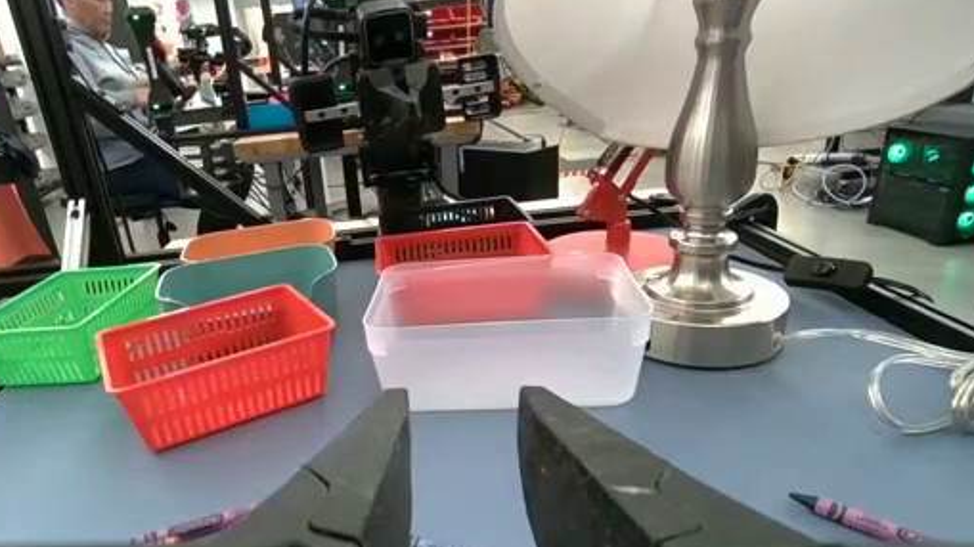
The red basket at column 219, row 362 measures 13.9 centimeters across.
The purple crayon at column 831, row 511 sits 29.7 centimeters from the camera.
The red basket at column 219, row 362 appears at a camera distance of 40.0 centimeters.
